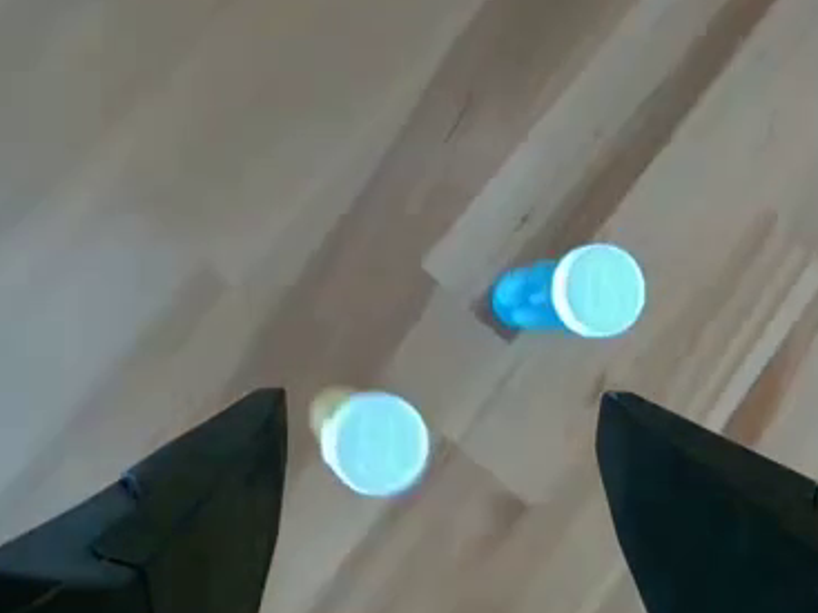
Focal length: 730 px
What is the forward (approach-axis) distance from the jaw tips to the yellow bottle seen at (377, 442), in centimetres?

7.0 cm

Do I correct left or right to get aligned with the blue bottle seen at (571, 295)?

Right

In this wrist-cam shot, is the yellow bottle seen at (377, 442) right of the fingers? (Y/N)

N

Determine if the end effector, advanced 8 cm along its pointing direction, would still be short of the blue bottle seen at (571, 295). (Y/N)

Y

